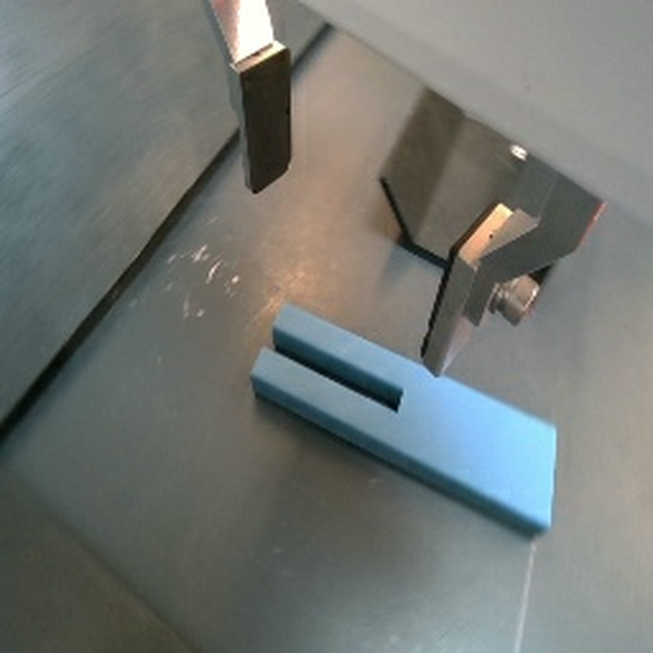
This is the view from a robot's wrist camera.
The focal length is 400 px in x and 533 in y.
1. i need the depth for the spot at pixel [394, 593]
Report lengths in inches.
7.0 in
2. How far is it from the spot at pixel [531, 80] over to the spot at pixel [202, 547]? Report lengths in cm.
18.3 cm
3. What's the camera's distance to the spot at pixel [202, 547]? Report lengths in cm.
18.4 cm
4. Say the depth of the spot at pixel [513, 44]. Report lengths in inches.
2.4 in
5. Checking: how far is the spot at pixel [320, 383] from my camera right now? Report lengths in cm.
20.4 cm
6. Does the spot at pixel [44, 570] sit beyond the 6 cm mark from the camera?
yes
